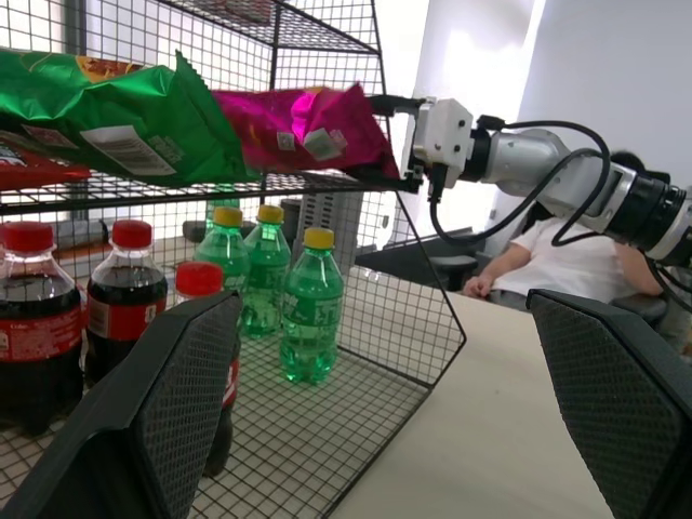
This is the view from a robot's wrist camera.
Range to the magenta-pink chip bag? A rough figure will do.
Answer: 26 centimeters
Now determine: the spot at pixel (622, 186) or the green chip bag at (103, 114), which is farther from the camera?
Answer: the spot at pixel (622, 186)
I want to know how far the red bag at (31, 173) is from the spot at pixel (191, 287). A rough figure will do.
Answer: 12 centimeters
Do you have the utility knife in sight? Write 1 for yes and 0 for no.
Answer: 0
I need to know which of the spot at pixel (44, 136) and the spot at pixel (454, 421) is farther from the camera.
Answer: the spot at pixel (454, 421)
